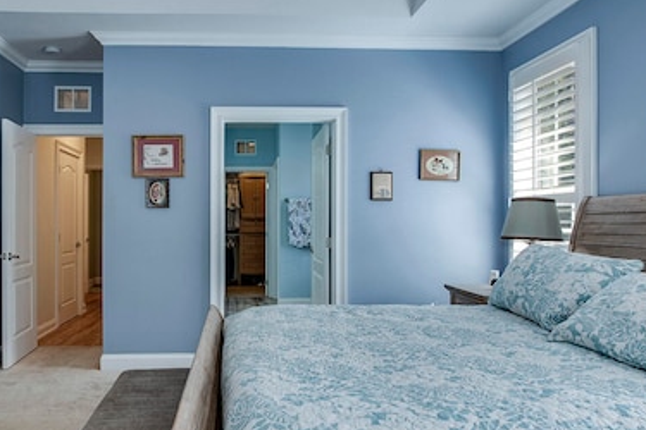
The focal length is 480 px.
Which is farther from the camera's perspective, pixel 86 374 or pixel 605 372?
pixel 86 374

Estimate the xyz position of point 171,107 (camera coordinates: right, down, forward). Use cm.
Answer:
(-121, -85, 361)

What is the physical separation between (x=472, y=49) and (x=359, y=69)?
929mm

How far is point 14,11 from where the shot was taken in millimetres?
2977

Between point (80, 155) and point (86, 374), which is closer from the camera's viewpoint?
point (86, 374)

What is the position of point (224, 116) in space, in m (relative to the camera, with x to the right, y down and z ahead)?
(-0.80, -0.78, 3.69)

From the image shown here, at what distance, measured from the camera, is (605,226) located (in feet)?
9.17

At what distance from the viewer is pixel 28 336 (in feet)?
12.6

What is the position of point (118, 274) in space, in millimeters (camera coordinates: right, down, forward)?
(-1608, 464, 3506)

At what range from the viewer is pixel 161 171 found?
3.58 metres

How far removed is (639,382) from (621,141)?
1.78 m

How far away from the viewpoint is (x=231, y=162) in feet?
23.8

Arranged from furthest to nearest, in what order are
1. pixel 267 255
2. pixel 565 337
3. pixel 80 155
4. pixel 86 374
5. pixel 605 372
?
pixel 267 255 → pixel 80 155 → pixel 86 374 → pixel 565 337 → pixel 605 372

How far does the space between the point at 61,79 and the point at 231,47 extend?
5.71 feet

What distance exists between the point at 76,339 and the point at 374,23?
3.93 meters

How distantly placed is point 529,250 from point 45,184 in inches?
167

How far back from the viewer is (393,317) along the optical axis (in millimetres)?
2336

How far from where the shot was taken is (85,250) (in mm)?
5926

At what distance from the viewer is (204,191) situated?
365 centimetres

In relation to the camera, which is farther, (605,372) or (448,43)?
(448,43)

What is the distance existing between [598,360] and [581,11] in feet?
7.75

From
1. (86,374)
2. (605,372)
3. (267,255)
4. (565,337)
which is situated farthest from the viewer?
(267,255)

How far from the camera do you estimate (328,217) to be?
413cm
